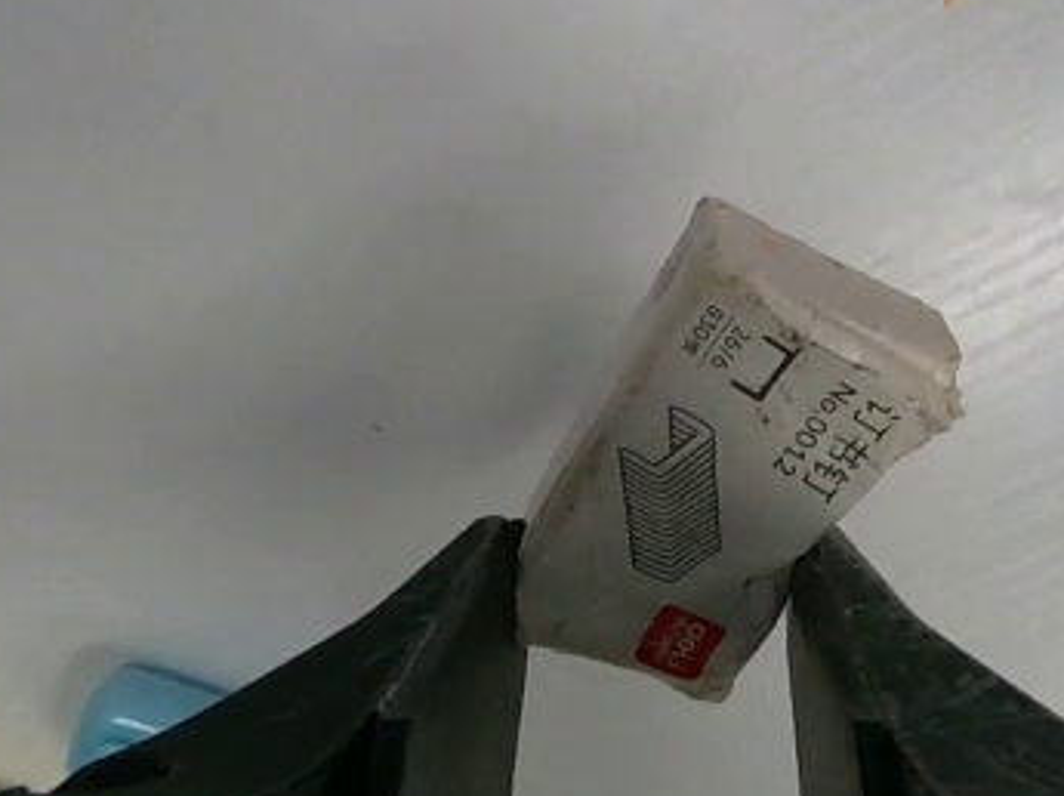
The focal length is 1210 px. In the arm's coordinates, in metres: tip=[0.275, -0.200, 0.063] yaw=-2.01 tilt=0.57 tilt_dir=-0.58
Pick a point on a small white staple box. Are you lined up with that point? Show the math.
Small white staple box: at (744, 442)
Going straight down, the gripper lands at: (658, 544)
Offset right in the image ≈ 0.008 m
Offset up in the image ≈ 0.020 m
Image right, in the arm's axes = (cos(yaw), sin(yaw)) = (cos(-2.01), sin(-2.01)) = (-0.425, -0.905)
Image up, in the arm's axes = (-sin(yaw), cos(yaw)) = (0.905, -0.425)
Move = offset right * image right + offset up * image up = 0.008 * (-0.425, -0.905) + 0.020 * (0.905, -0.425) = (0.015, -0.016) m
Goal = tip + move = (0.275, -0.200) + (0.015, -0.016) = (0.290, -0.216) m
Distance to move = sqrt(0.015^2 + (-0.016)^2) = 0.022 m
Lined up (within 0.02 m)? 0.022 >= 0.02, so no
